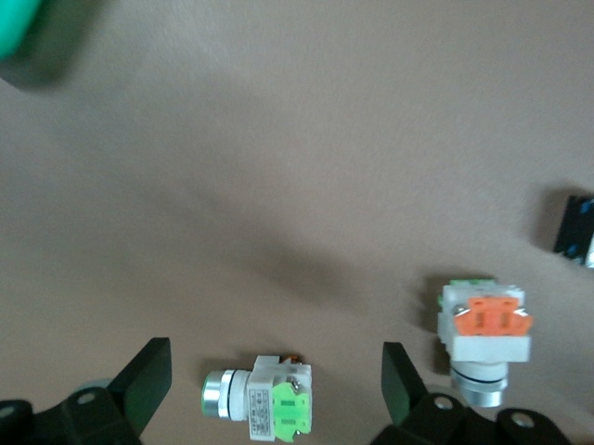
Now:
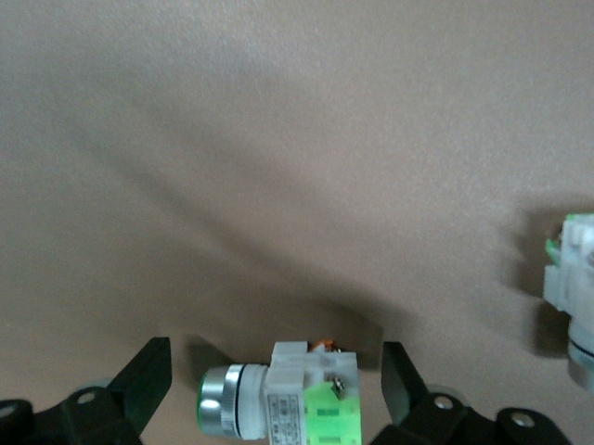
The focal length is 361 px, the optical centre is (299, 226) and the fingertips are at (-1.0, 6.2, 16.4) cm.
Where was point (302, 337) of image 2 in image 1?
[276, 353]
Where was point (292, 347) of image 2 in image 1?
[269, 359]
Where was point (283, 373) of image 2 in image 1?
[260, 376]
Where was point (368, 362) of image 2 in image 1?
[318, 372]
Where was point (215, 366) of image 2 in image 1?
[216, 370]
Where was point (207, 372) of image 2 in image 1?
[209, 374]
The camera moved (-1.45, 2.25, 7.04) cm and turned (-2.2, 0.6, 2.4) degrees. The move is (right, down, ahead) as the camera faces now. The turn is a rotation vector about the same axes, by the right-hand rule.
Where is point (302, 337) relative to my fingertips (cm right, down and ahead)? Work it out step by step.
Match in image 1: (276, 353)
Lens distortion: small
Corrected for the turn = (276, 353) rotated by (2.2, -0.6, -2.4) degrees = (278, 339)
Shift in x = 278 − 302 = -24 px
Pixels from centre = 278 − 299 = -21 px
Depth = (focal length × move right − pixels from centre × move ahead) / shift = (361 × (-1.45) − (-21) × 7.04) / (-24) = (-523.45 − (-147.84)) / (-24) = -375.61 / (-24) = 15.7 cm
Right of the camera = (x − centre x) × depth / focal length = (302 − 299) × 15.7 / 361 = 0.1 cm
Down from the camera = (y − centre y) × depth / focal length = (337 − 226) × 15.7 / 361 = 4.8 cm
Offset = (right, down, depth) − fingertips = (0.1, 4.8, 15.7) − (-1.0, 6.2, 16.4) = (1.1, -1.4, -0.7) cm
Would closing now pinch that exact spot? maybe
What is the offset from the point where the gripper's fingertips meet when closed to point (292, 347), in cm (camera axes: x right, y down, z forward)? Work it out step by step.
Match in image 1: (269, 359)
Lens distortion: small
Corrected for the turn = (269, 359) rotated by (2.2, -0.6, -2.4) degrees = (271, 345)
Shift in x = 271 − 292 = -21 px
Pixels from centre = 271 − 299 = -28 px
Depth = (focal length × move right − pixels from centre × move ahead) / shift = (361 × (-1.45) − (-28) × 7.04) / (-21) = (-523.45 − (-197.12)) / (-21) = -326.33 / (-21) = 15.5 cm
Right of the camera = (x − centre x) × depth / focal length = (292 − 299) × 15.5 / 361 = -0.3 cm
Down from the camera = (y − centre y) × depth / focal length = (347 − 226) × 15.5 / 361 = 5.2 cm
Offset = (right, down, depth) − fingertips = (-0.3, 5.2, 15.5) − (-1.0, 6.2, 16.4) = (0.7, -1.0, -0.9) cm
Would closing now pinch that exact spot? maybe
